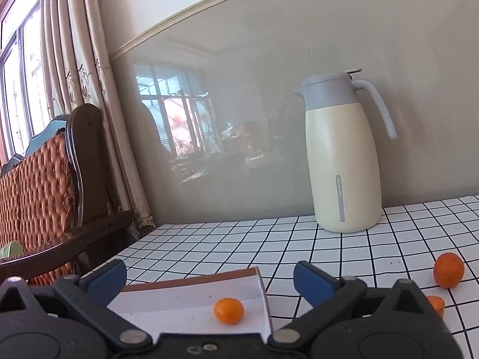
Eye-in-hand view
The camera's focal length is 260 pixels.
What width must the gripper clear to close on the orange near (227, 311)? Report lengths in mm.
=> 33 mm
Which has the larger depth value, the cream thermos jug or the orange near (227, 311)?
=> the cream thermos jug
